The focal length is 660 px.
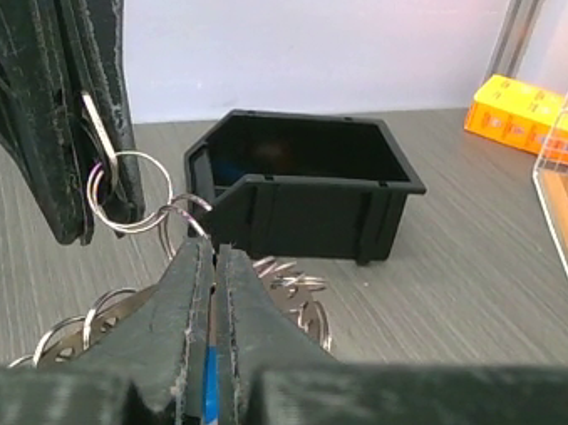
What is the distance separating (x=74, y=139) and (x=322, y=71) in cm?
70.6

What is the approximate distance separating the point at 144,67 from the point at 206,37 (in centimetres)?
7.9

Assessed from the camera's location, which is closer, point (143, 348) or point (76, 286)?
point (143, 348)

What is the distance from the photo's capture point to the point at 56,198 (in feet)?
0.511

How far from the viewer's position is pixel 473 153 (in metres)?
0.752

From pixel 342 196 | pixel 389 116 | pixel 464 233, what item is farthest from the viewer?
pixel 389 116

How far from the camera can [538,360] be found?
0.486 m

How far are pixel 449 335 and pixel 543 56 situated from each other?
0.550 m

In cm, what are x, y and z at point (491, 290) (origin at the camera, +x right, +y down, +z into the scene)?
(16.6, 6.2, 54.7)

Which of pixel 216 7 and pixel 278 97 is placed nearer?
pixel 216 7

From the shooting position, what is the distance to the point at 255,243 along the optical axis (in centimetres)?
51.5

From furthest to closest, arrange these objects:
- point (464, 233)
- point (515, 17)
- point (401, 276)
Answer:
point (515, 17) > point (464, 233) > point (401, 276)

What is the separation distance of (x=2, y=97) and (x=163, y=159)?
0.471 m

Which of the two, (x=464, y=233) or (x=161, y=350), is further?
(x=464, y=233)

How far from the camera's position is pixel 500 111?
30.36 inches

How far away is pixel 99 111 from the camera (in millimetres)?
154

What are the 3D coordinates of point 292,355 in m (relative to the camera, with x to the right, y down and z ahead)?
(0.001, 0.019, 0.087)

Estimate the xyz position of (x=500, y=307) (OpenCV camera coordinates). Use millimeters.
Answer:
(167, 73, 530)

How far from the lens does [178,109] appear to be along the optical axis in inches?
30.74

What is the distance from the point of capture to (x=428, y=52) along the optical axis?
2.900 feet

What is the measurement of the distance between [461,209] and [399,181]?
158 millimetres

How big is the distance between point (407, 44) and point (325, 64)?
0.119 metres

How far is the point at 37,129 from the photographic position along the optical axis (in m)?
0.148
